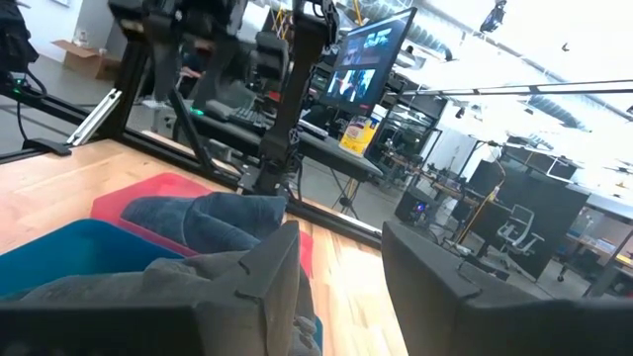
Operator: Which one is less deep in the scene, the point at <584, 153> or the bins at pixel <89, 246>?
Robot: The bins at pixel <89, 246>.
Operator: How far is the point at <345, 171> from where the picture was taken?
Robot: 116 cm.
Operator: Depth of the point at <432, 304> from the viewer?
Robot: 7 cm.
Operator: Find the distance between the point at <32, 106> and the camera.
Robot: 69 cm.
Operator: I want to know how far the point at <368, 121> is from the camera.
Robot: 115 cm.
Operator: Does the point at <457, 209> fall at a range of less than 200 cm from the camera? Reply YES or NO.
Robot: NO.
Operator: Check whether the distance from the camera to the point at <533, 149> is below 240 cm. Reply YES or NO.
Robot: NO.
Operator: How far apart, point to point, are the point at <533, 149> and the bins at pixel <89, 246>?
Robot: 499 cm.
